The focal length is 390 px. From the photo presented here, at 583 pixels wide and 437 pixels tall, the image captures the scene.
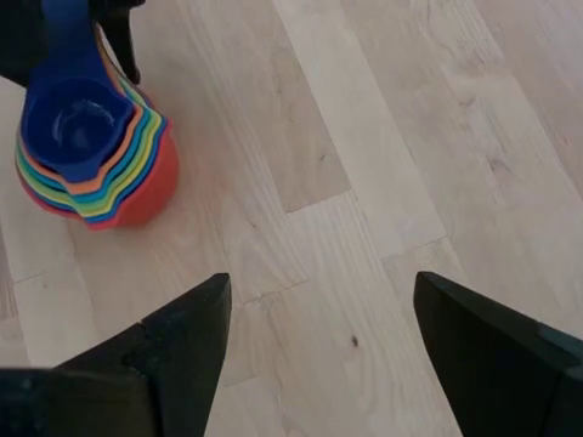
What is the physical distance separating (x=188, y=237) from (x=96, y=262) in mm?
64

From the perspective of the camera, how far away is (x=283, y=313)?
25.1 cm

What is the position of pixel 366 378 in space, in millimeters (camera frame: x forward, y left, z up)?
(243, -46, -98)

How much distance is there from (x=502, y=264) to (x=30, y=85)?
30.1cm

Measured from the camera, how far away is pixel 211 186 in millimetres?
270

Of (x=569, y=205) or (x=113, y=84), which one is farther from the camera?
(x=569, y=205)

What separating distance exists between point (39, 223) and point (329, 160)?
20.4 cm

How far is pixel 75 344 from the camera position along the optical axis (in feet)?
0.814

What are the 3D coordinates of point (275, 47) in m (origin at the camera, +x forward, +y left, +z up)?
(0.292, 0.012, 0.126)

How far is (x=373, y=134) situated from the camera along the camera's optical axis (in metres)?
0.277

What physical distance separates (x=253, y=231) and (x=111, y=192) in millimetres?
91

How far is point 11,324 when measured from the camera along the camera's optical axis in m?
0.251

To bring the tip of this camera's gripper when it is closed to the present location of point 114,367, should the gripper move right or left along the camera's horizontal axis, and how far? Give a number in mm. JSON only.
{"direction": "left", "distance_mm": 35}

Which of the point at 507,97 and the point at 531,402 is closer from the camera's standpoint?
the point at 531,402

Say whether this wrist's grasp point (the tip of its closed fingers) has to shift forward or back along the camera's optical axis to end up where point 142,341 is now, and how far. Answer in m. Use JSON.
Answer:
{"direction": "back", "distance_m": 0.043}

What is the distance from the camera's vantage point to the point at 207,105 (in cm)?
28.3

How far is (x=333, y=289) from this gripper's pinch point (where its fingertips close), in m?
0.149

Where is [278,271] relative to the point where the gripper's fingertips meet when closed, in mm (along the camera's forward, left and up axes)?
(148, 17, -15)

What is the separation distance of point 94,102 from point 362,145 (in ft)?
0.558

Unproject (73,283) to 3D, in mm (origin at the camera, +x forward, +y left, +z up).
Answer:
(256, 144, -43)

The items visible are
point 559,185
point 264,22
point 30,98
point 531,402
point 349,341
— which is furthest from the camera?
point 264,22

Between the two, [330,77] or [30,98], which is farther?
[330,77]

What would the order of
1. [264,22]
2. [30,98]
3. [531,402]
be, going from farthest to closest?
[264,22] > [30,98] > [531,402]

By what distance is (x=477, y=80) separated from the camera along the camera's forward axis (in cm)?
28.5

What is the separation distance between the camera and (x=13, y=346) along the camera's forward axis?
24.8 centimetres

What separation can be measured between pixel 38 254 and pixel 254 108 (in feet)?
0.585

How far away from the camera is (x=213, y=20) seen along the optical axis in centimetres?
29.8
